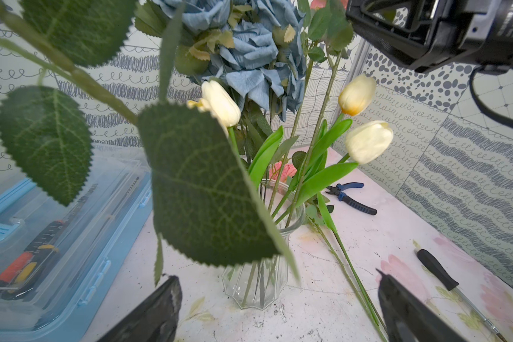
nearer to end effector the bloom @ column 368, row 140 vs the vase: The bloom.
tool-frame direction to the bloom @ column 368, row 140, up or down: Up.
